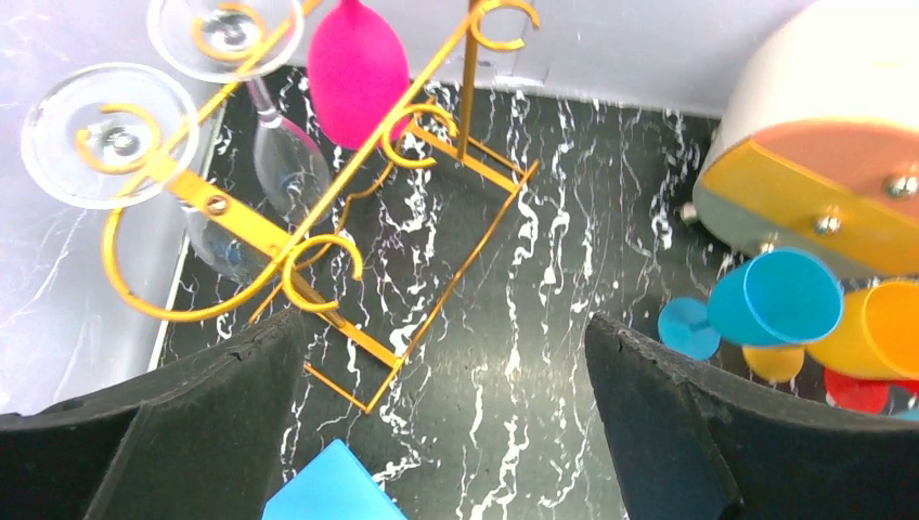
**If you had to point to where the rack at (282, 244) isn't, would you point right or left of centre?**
right

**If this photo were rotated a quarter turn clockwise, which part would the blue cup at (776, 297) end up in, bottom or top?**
bottom

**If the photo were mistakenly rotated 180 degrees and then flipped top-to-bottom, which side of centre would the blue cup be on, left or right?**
left

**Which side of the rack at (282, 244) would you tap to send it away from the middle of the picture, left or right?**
right

